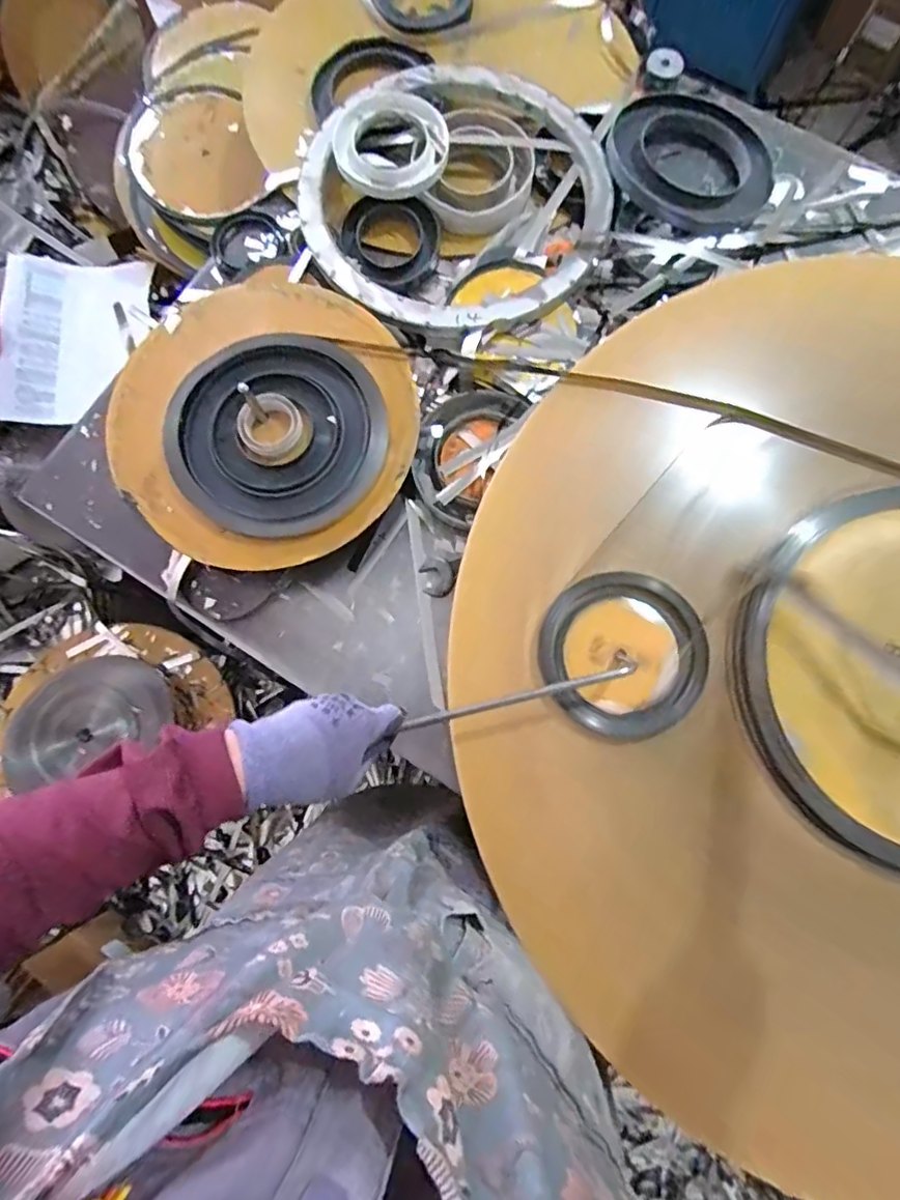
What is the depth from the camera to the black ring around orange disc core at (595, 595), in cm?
50.7
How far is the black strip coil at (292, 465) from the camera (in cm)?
55.2
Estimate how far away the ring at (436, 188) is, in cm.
64.1
